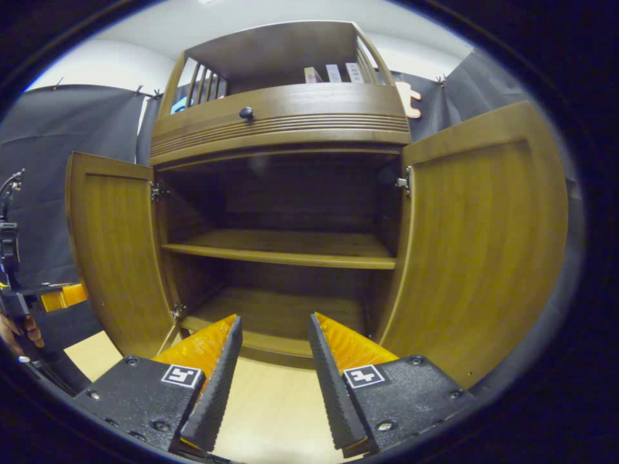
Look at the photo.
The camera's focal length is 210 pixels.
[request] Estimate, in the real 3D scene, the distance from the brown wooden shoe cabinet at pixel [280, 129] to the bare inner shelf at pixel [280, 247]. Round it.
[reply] It comes to 27 cm.
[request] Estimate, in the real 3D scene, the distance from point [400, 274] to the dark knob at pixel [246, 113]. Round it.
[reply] It comes to 41 cm.
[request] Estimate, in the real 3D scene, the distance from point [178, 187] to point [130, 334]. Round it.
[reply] It comes to 41 cm.
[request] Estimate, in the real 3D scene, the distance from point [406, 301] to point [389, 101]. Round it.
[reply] It comes to 38 cm.
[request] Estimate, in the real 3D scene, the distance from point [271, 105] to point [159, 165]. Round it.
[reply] It comes to 28 cm.
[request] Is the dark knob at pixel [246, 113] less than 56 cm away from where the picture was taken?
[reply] Yep
